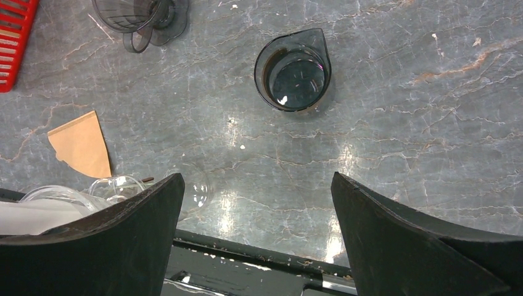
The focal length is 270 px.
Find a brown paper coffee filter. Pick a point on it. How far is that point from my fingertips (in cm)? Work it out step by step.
Where the fingertips would meet: at (256, 180), depth ≈ 14.9 cm
Brown paper coffee filter: at (77, 141), depth ≈ 46.5 cm
Forward = object depth - fingertip depth = 46.5 - 14.9 = 31.6 cm
Right of the fingertips ≈ -32.1 cm
Down from the fingertips ≈ -3.0 cm
Distance = √(forward² + right² + down²) = √(31.6² + (-32.1)² + (-3.0)²) = 45.1 cm
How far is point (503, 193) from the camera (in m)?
0.33
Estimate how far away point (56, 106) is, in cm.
46.9
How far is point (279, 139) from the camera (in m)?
0.39
